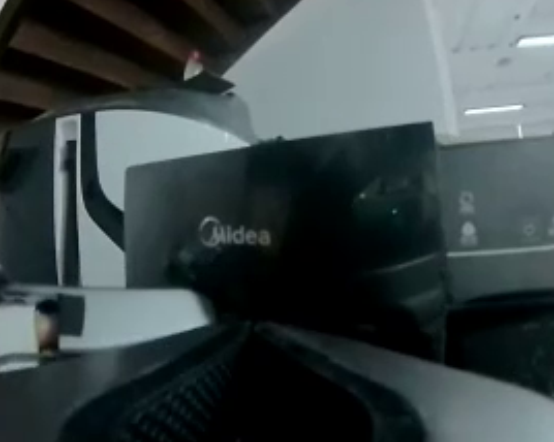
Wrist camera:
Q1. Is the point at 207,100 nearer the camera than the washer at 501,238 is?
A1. no

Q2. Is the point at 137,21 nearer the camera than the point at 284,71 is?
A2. yes

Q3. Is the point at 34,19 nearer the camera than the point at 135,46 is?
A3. yes

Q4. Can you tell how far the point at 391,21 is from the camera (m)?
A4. roughly 1.53 m

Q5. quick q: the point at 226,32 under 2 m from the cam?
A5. yes

